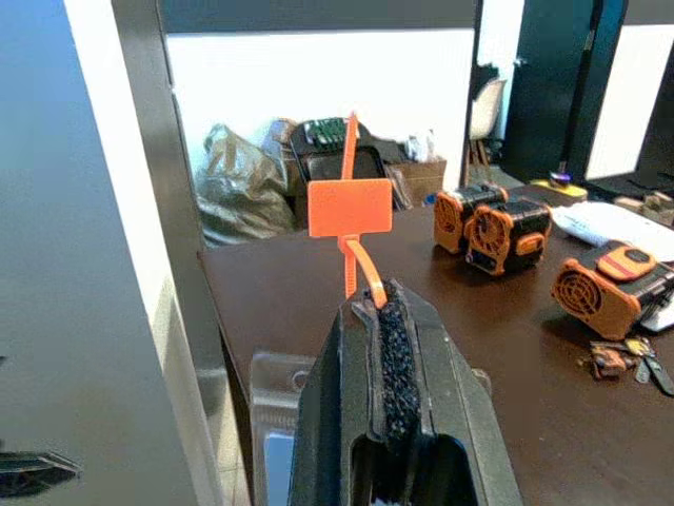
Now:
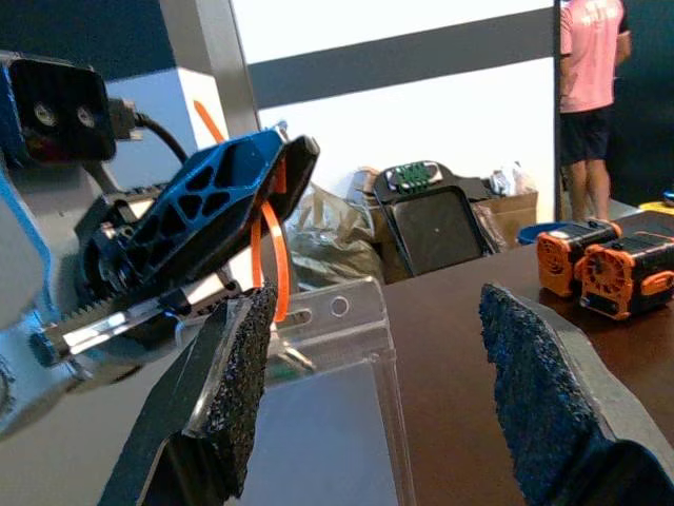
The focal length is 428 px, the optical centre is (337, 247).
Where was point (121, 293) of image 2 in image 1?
moved
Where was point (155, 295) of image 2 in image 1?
moved
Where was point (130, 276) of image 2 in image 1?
moved
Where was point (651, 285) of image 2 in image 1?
[524, 245]
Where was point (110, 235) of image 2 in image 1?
out of view
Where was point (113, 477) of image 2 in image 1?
on the gripper
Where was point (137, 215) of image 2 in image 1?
out of view
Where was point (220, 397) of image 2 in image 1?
on the gripper
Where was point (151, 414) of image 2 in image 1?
on the gripper
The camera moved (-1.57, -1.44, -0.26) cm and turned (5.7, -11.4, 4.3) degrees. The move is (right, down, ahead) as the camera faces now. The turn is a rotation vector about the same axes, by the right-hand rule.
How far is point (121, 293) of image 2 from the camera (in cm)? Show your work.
In image 1: it moved, so can't triangulate
Depth by eye: about 13.9 cm
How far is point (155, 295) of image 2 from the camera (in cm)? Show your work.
In image 1: it moved, so can't triangulate
Depth by eye: about 14.0 cm
